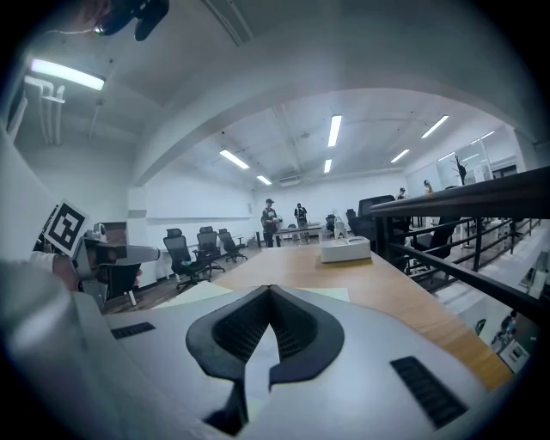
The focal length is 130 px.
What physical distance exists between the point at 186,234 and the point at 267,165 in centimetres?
360.5

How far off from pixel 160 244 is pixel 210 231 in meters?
1.153

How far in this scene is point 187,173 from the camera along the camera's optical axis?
9.740 feet

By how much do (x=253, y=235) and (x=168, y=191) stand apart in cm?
379.0

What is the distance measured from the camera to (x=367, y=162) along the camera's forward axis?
4678 mm

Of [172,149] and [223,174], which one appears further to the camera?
[223,174]

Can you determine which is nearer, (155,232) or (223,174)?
(155,232)

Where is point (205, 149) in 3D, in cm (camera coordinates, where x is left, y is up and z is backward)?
(180.2, 187.1, -293.1)

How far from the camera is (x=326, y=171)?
472.3 cm

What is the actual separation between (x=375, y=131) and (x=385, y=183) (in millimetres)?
2373

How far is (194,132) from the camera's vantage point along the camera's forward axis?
3.769 feet

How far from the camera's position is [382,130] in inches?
116.03

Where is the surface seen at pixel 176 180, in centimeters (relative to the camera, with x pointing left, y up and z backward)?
(240.0, 96.7, -267.6)

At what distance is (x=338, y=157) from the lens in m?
4.708

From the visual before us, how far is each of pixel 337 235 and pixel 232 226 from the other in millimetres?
4106

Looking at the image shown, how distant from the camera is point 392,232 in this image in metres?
0.587

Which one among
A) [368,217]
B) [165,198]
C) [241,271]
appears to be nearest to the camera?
[241,271]

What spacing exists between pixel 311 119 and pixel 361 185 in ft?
11.584

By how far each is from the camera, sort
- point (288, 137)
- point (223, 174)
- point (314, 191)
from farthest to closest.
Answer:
point (314, 191) → point (223, 174) → point (288, 137)

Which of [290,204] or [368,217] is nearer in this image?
[368,217]

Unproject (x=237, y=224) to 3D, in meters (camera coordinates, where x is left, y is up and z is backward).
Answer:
(1.389, -0.168, -4.776)

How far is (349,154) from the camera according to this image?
447.2 centimetres

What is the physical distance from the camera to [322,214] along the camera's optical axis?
519.5 cm
